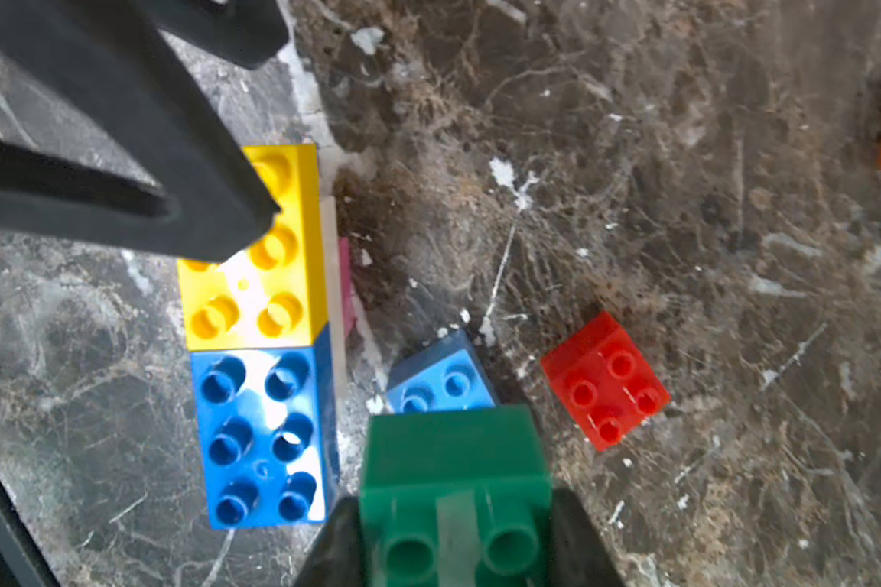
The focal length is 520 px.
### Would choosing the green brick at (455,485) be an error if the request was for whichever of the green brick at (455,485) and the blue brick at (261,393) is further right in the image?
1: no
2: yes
1

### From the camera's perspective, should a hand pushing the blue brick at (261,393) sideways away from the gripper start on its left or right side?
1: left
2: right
2

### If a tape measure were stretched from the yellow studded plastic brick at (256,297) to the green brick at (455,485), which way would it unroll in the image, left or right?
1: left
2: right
2

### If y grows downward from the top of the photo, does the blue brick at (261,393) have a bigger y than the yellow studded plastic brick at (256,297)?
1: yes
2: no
1

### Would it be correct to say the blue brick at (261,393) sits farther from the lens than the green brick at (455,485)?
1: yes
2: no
1

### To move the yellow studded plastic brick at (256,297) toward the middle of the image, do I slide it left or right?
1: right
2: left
1

